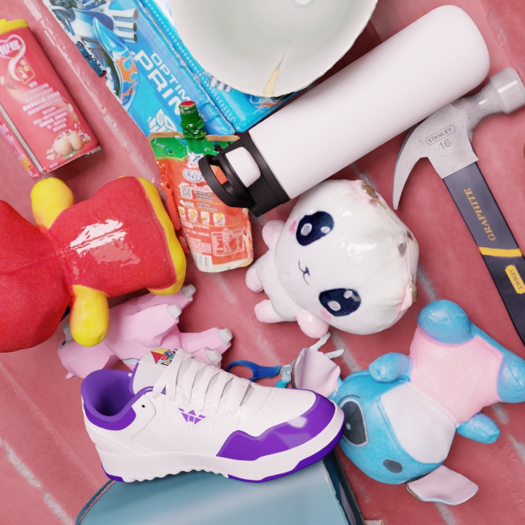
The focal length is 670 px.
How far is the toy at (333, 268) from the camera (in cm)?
59.5
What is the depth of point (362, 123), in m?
0.479
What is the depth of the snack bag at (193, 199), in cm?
58.3
